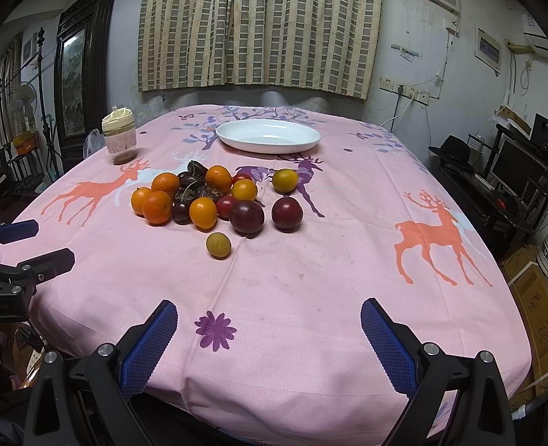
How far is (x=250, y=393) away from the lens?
0.123 metres

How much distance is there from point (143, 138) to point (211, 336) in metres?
0.615

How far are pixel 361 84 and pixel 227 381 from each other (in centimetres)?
130.9

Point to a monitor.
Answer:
[517,169]

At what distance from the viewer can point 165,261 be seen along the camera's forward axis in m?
0.228

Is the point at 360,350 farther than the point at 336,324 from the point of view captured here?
No

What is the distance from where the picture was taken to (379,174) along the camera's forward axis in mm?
444

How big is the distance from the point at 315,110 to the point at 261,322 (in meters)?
1.328

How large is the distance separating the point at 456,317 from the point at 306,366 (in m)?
0.190

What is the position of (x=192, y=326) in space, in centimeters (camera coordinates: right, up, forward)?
(-6.4, -8.1, 15.8)

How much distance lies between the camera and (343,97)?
1.160 m

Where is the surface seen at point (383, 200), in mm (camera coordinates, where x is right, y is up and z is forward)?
(190, 41, 362)

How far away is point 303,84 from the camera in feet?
3.604

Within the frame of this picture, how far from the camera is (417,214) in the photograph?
0.337 m

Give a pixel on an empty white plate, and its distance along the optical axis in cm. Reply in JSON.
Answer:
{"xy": [268, 134], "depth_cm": 58.9}

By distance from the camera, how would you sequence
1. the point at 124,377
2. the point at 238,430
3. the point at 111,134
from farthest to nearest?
the point at 111,134, the point at 238,430, the point at 124,377

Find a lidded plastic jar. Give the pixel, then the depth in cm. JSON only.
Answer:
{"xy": [119, 139], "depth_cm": 39.9}

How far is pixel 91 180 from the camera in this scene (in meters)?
0.370

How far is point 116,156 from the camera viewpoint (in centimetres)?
42.3

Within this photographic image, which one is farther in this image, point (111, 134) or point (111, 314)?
point (111, 134)
